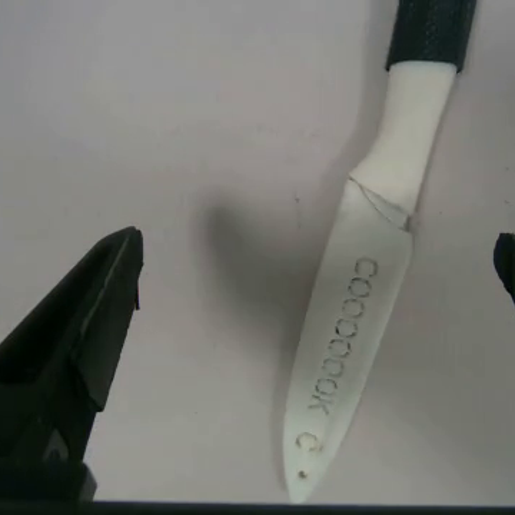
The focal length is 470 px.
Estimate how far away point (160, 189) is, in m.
0.187
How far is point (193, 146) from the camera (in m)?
0.186
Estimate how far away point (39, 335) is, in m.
0.084
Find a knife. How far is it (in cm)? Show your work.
Position in the image: (369, 243)
Edge pixels: (330, 235), (410, 259)
Span in pixels = √((410 - 330)² + (259 - 235)²) = 84 px
Real span ≈ 3.1 cm
Distance = focal length · real span / span in pixels = 470 · 3.1 / 84 = 17.3 cm
